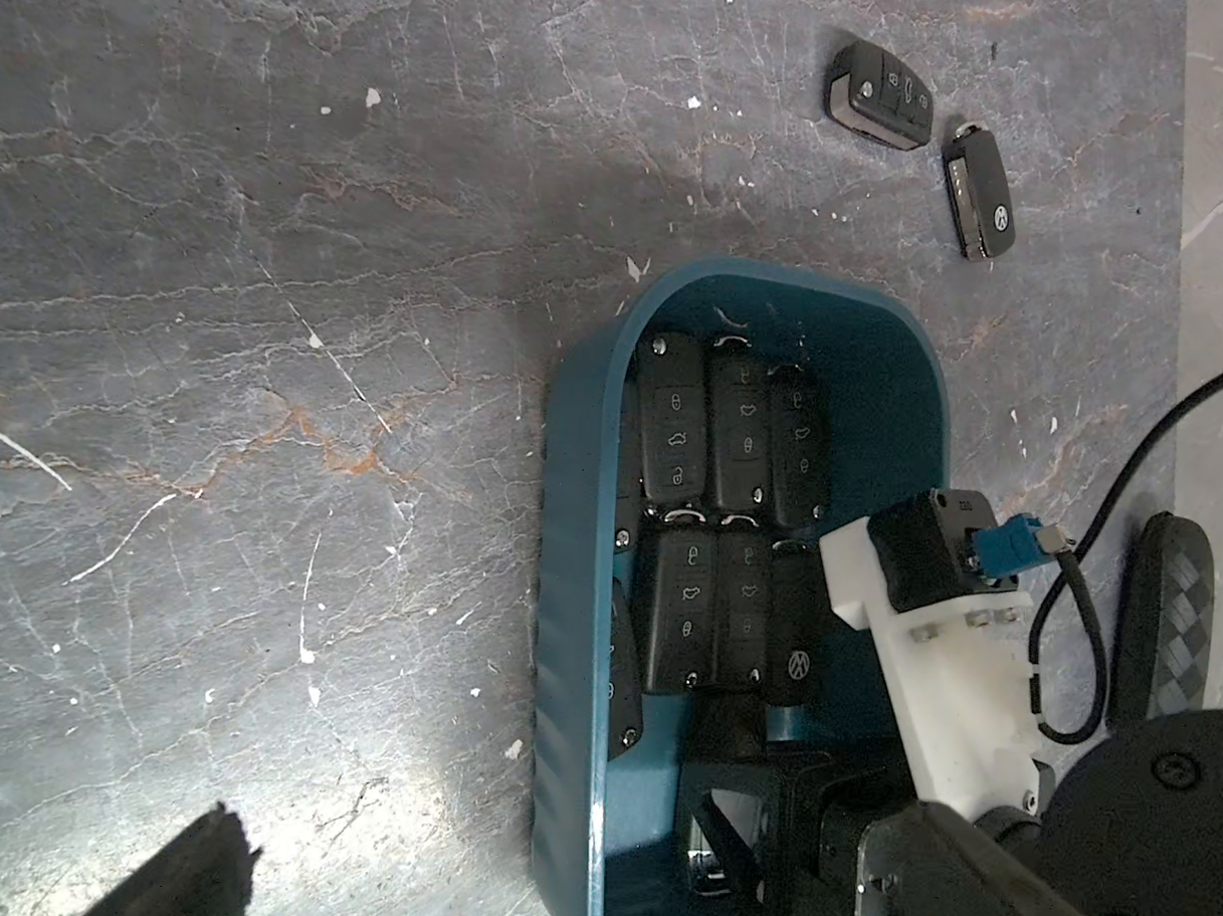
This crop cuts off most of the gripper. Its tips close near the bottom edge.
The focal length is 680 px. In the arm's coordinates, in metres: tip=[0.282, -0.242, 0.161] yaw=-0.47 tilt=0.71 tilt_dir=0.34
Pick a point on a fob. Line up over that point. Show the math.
Fob: pixel (739, 388)
Spot straight below the gripper: (345, 647)
Gap right in the picture ≈ 0.150 m
Gap up in the picture ≈ 0.086 m
Picture right, in the arm's axes = (cos(yaw), sin(yaw)) = (cos(-0.47), sin(-0.47)) = (0.892, -0.453)
Picture up, in the arm's axes = (-sin(yaw), cos(yaw)) = (0.453, 0.892)
Move = gap right × picture right + gap up × picture up = 0.150 × (0.892, -0.453) + 0.086 × (0.453, 0.892) = (0.173, 0.009) m
Goal = tip + move = (0.282, -0.242) + (0.173, 0.009) = (0.455, -0.233) m
Distance to move = √(0.173² + 0.009²) = 0.173 m
Lined up before moving (within 0.02 m)? 0.173 ≥ 0.02, so no
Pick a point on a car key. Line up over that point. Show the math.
Car key: pixel (678, 546)
Spot straight below the gripper: (345, 647)
Gap right in the picture ≈ 0.120 m
Gap up in the picture ≈ 0.027 m
Picture right, in the arm's axes = (cos(yaw), sin(yaw)) = (cos(-0.47), sin(-0.47)) = (0.892, -0.453)
Picture up, in the arm's axes = (-sin(yaw), cos(yaw)) = (0.453, 0.892)
Move = gap right × picture right + gap up × picture up = 0.120 × (0.892, -0.453) + 0.027 × (0.453, 0.892) = (0.119, -0.030) m
Goal = tip + move = (0.282, -0.242) + (0.119, -0.030) = (0.401, -0.272) m
Distance to move = √(0.119² + (-0.030)²) = 0.123 m
Lined up before moving (within 0.02 m)? 0.123 ≥ 0.02, so no
